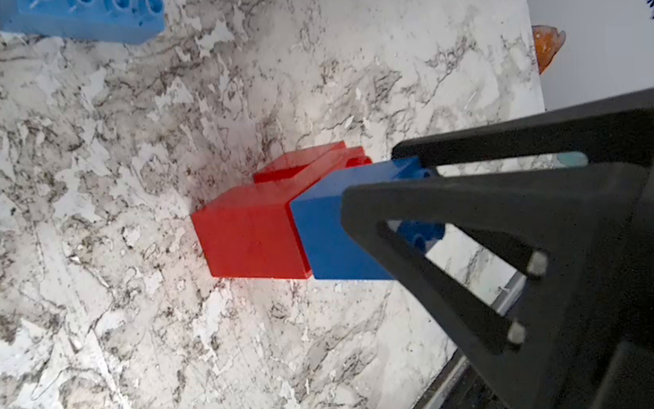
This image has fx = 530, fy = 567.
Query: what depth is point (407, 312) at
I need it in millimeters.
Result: 399
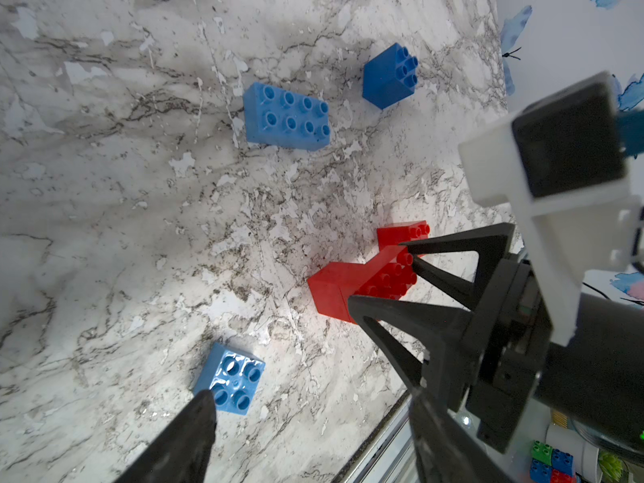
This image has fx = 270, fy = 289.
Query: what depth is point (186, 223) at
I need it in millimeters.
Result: 166
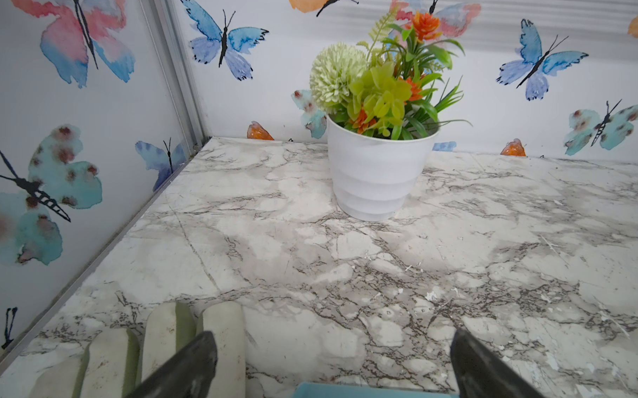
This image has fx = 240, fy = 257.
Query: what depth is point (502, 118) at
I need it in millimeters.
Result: 448
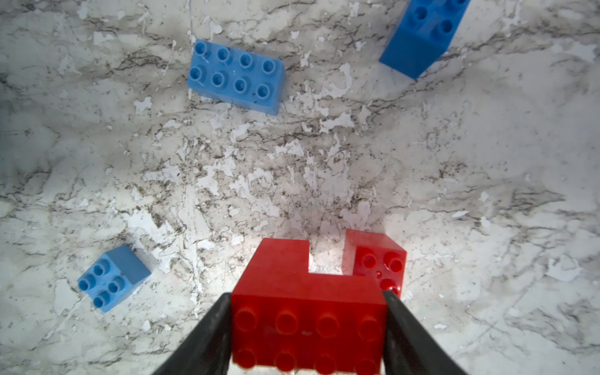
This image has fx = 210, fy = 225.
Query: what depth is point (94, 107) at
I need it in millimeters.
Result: 171
